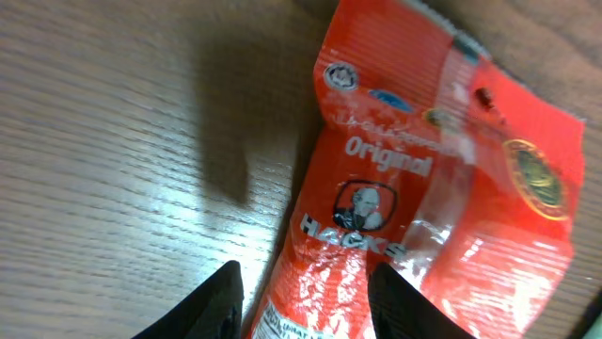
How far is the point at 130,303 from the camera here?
0.396ft

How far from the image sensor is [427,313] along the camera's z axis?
62mm

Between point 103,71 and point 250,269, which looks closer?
point 103,71

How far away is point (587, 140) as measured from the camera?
126 millimetres

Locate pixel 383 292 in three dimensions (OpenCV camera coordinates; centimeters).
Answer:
(2.1, 3.2, 7.9)

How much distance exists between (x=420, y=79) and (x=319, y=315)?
84mm

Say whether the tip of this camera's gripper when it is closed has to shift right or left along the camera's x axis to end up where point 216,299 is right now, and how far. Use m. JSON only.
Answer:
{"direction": "left", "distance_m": 0.021}

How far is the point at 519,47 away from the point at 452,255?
7.9 cm

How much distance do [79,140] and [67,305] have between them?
0.220ft

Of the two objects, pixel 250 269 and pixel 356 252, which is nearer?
pixel 356 252

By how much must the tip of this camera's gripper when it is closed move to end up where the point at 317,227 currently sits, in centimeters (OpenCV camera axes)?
(0.5, -1.6, 0.1)

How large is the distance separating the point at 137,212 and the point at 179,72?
5.3 centimetres

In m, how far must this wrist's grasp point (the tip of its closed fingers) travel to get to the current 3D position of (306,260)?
0.006

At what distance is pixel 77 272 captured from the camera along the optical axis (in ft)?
0.374

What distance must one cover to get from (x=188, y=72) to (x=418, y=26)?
7.5 cm

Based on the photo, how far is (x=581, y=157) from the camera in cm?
12.3

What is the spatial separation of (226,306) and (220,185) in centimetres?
4.3

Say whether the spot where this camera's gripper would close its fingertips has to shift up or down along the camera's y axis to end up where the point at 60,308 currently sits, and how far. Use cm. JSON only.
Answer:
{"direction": "down", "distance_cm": 2.0}

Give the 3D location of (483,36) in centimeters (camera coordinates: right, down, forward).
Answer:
(6.4, -4.7, 10.7)

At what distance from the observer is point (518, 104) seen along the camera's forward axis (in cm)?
11.1

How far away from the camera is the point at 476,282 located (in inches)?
4.04

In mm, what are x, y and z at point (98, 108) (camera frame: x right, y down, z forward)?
(-66, -20, 98)

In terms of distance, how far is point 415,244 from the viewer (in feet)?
0.316

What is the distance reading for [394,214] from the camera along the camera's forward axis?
95mm
